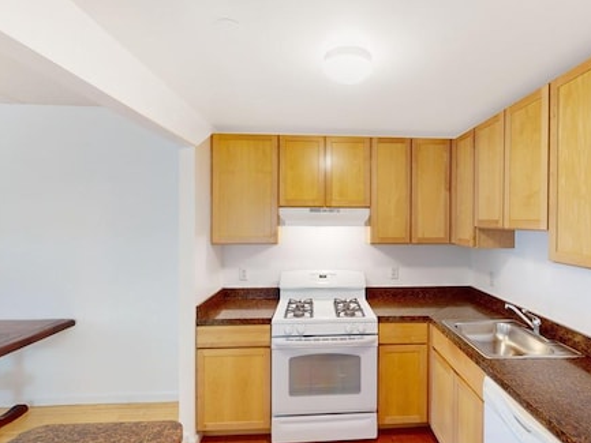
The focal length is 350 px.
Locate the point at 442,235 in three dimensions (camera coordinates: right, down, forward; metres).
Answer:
(1.24, 0.11, 2.78)

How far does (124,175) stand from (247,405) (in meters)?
2.12

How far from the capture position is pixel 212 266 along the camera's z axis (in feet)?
9.65

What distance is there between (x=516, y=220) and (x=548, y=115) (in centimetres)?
57

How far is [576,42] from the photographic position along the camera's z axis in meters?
1.25

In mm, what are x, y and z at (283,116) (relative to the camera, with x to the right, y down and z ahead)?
(-69, -729, 2436)

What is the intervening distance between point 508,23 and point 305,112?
4.41 feet

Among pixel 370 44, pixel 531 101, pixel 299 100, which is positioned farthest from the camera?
pixel 299 100

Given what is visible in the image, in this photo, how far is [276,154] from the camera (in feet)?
9.34

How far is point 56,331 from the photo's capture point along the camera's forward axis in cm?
297

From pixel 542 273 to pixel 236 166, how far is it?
232 centimetres

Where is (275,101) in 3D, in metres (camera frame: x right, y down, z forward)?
(-0.11, -0.73, 2.14)

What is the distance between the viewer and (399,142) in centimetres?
280

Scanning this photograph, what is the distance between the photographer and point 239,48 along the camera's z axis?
1494mm

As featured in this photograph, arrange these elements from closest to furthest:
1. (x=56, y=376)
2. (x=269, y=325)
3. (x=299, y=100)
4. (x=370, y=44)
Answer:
1. (x=370, y=44)
2. (x=299, y=100)
3. (x=269, y=325)
4. (x=56, y=376)

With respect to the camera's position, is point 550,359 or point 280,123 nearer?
point 550,359

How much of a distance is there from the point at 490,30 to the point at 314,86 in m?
0.89

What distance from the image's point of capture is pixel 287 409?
2.46 m

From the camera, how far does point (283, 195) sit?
285 cm

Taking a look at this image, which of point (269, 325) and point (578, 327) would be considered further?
point (269, 325)

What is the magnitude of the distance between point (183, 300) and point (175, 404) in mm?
1221

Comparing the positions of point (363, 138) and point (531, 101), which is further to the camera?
point (363, 138)

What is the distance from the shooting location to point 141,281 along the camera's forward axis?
318 centimetres
